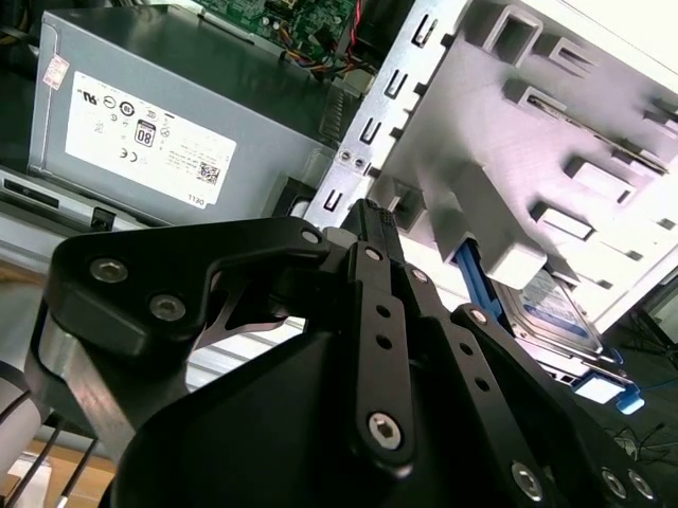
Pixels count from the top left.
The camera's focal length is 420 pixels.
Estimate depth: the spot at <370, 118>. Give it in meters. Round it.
0.18 m
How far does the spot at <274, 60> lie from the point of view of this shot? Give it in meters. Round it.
0.31 m
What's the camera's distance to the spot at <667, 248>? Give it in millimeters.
406 mm
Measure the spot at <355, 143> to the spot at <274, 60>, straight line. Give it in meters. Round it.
0.17 m
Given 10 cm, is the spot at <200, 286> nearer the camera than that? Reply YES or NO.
YES
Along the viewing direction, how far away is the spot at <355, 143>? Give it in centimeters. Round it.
19 cm
